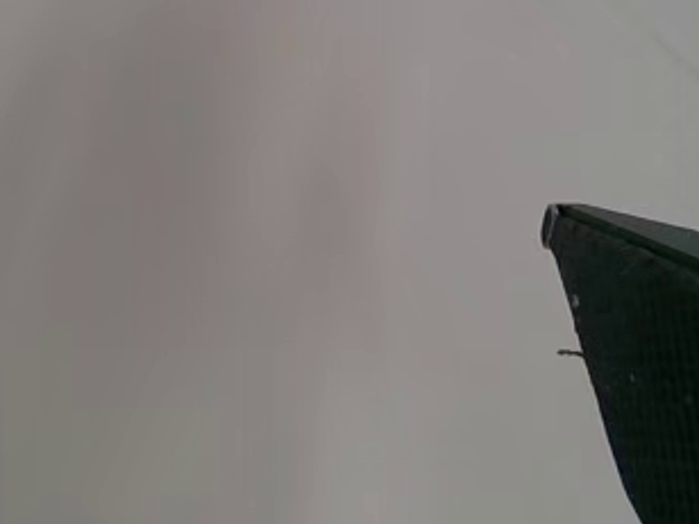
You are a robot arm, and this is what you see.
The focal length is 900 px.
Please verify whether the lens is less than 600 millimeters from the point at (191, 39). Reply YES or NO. YES.
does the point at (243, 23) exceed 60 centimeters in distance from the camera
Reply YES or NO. NO.
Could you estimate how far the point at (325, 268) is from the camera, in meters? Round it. Approximately 0.21 meters.
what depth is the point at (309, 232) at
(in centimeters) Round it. Approximately 22 centimeters.
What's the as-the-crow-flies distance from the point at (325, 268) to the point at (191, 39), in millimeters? Approximately 88 millimeters.
